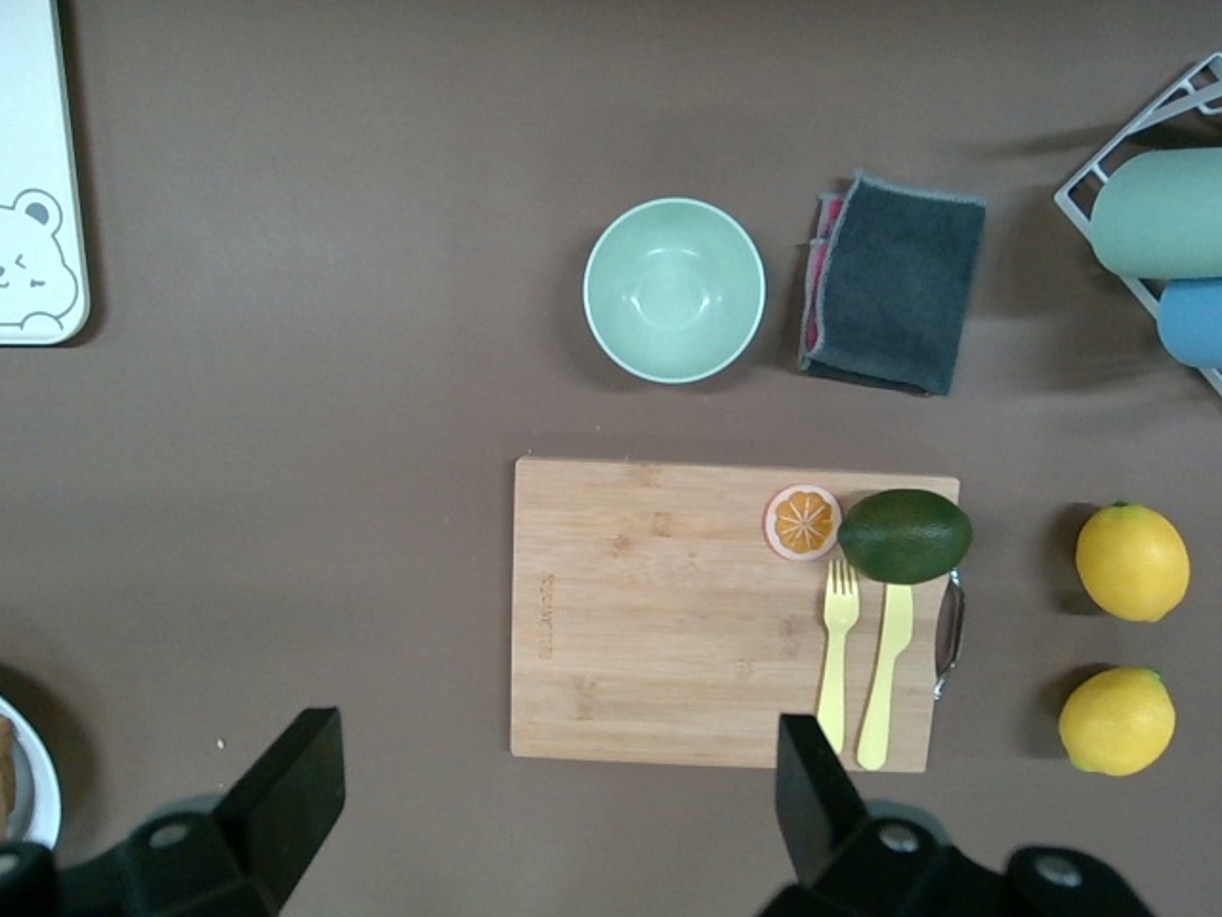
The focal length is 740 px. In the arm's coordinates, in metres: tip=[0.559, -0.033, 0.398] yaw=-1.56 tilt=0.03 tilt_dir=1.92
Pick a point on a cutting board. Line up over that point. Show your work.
Cutting board: at (669, 635)
Where the gripper would land: (609, 476)
Error right in the picture ≈ 0.045 m
Error up in the picture ≈ -0.124 m
Picture right, in the arm's axes = (cos(yaw), sin(yaw)) = (cos(-1.56), sin(-1.56)) = (0.011, -1.000)
Picture up, in the arm's axes = (-sin(yaw), cos(yaw)) = (1.000, 0.011)
Move = error right × picture right + error up × picture up = 0.045 × (0.011, -1.000) + (-0.124) × (1.000, 0.011) = (-0.124, -0.046) m
Goal = tip + move = (0.559, -0.033) + (-0.124, -0.046) = (0.435, -0.079) m
Distance to move = √((-0.124)² + (-0.046)²) = 0.132 m
Lined up already (within 0.02 m)? 0.132 ≥ 0.02, so no
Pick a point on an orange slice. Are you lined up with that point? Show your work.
Orange slice: at (804, 514)
Where the gripper would land: (609, 476)
Error right in the picture ≈ 0.145 m
Error up in the picture ≈ -0.030 m
Picture right, in the arm's axes = (cos(yaw), sin(yaw)) = (cos(-1.56), sin(-1.56)) = (0.011, -1.000)
Picture up, in the arm's axes = (-sin(yaw), cos(yaw)) = (1.000, 0.011)
Move = error right × picture right + error up × picture up = 0.145 × (0.011, -1.000) + (-0.030) × (1.000, 0.011) = (-0.028, -0.145) m
Goal = tip + move = (0.559, -0.033) + (-0.028, -0.145) = (0.531, -0.178) m
Distance to move = √((-0.028)² + (-0.145)²) = 0.148 m
Lined up (within 0.02 m)? 0.148 ≥ 0.02, so no
